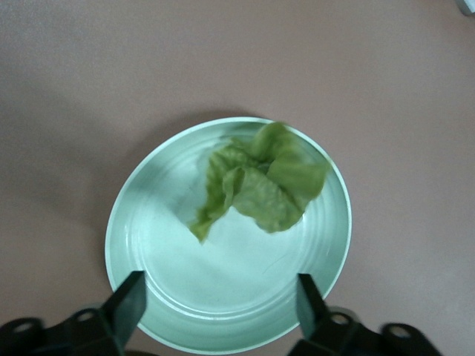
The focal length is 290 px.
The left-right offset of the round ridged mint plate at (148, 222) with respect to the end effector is six centimetres to the left.
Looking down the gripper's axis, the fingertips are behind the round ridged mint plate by six centimetres.
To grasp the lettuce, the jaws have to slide right.
